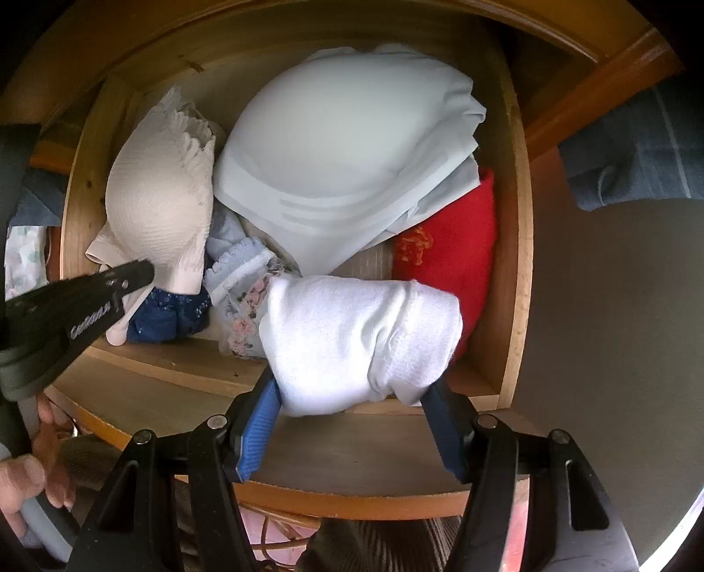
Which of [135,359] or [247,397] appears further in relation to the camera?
[135,359]

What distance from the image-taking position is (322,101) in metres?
0.092

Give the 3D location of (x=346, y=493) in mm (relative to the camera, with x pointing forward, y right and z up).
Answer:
(81, -1, -72)

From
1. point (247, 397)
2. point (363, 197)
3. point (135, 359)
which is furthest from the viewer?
point (135, 359)

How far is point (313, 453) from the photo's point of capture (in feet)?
0.327

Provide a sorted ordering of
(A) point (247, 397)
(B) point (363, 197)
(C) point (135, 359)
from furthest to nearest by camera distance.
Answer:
1. (C) point (135, 359)
2. (B) point (363, 197)
3. (A) point (247, 397)

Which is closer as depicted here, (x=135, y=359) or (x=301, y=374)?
(x=301, y=374)

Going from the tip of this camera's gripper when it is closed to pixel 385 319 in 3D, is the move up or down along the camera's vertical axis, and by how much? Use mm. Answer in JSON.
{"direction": "up", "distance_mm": 30}

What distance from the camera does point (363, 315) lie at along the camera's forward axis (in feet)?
0.284

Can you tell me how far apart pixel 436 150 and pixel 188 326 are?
0.179 meters

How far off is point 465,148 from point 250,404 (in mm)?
125

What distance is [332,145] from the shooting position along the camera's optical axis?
3.87 inches

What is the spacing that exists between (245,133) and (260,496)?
0.533 ft

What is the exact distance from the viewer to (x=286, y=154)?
0.104 meters

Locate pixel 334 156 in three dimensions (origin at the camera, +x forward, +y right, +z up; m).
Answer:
(0.100, -0.007, 0.058)

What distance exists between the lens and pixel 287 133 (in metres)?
0.100

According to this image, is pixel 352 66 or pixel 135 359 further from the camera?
pixel 135 359

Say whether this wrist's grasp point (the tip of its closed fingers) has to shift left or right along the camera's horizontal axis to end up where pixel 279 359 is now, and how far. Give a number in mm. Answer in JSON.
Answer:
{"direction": "left", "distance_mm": 25}

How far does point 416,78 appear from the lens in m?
0.087

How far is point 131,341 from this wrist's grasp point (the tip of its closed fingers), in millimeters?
172

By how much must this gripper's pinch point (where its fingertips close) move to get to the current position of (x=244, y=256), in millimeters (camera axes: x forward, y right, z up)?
(7, -58, 59)

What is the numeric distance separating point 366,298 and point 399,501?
3.02 inches

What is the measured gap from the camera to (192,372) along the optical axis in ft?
0.444

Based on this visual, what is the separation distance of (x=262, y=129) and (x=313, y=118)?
2.6cm

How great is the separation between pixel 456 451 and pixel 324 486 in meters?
0.053

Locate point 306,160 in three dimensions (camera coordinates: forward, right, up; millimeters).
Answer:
(103, -19, 58)

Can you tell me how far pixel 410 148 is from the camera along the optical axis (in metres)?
0.097
